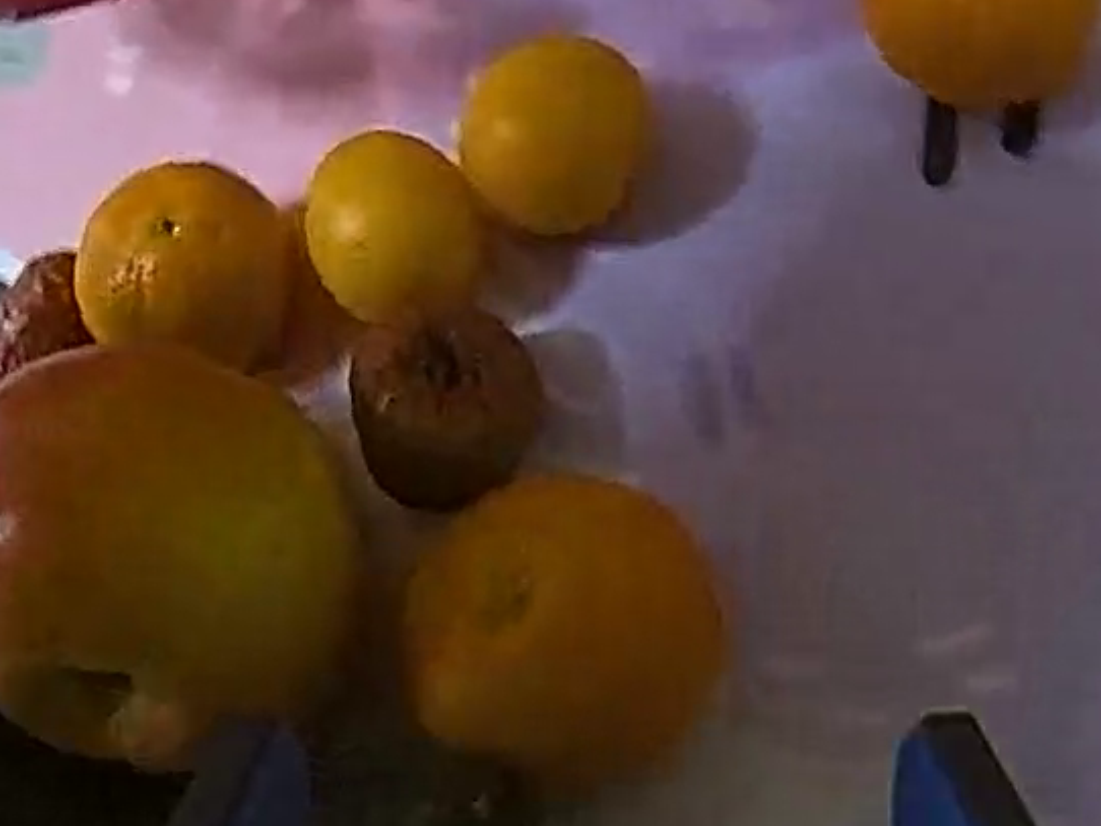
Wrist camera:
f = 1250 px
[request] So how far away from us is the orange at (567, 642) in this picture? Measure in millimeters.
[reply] 160 millimeters
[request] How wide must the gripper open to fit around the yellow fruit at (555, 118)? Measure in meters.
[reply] 0.032 meters
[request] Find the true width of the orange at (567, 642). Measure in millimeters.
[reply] 45 millimeters
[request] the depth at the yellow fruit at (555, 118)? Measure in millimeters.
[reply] 199 millimeters
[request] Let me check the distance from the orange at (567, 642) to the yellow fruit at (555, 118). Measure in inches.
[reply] 3.4 inches
